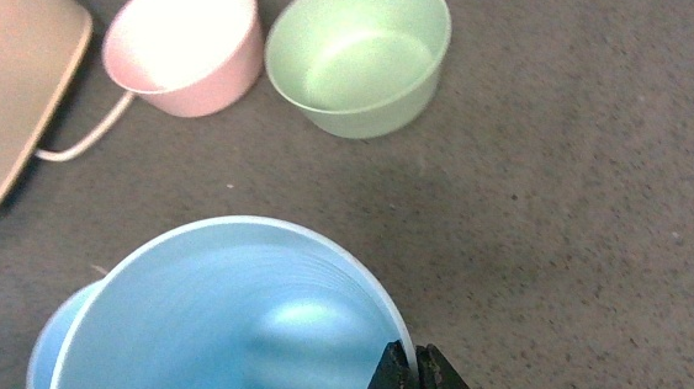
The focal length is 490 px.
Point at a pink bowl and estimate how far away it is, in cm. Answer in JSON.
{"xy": [184, 42], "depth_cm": 39.2}
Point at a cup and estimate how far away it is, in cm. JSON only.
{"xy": [356, 48], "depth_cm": 35.8}
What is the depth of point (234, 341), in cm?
15.9
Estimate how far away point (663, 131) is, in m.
0.29
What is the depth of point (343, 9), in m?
0.35
